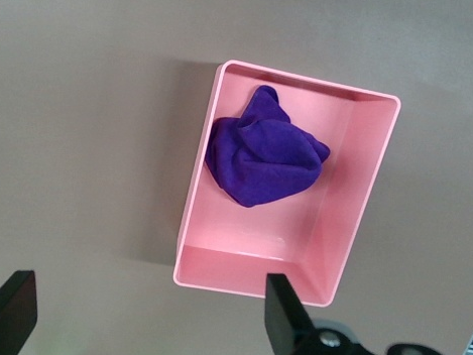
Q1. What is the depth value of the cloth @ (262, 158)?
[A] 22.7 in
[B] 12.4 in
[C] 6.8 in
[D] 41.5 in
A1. A

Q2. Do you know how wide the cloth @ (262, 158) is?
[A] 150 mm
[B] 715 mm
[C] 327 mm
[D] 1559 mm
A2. A

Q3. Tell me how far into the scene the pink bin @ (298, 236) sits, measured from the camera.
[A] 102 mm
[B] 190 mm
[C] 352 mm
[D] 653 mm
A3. D

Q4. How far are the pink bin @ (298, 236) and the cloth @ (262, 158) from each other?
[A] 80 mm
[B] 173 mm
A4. B

